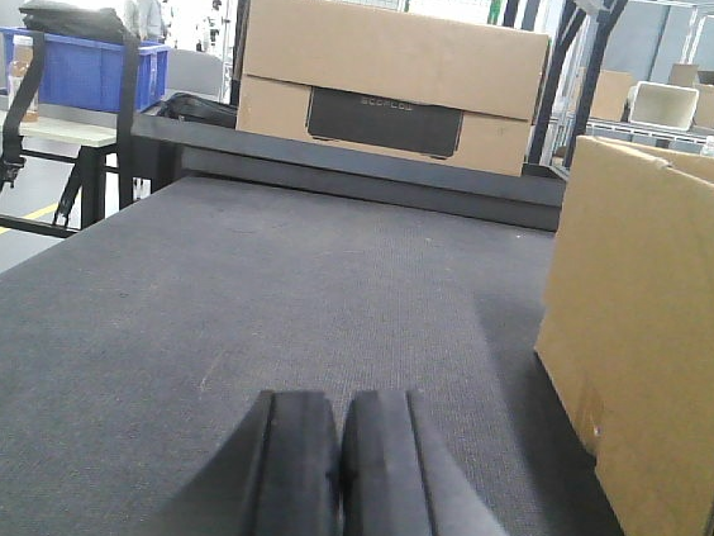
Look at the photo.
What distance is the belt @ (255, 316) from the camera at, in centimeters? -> About 55.4 cm
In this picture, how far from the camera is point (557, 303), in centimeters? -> About 49.8 cm
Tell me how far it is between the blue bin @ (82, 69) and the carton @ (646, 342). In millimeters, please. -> About 1472 mm
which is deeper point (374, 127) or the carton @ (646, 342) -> Point (374, 127)
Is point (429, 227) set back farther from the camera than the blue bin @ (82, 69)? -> No
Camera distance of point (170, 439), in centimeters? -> About 36.9 cm
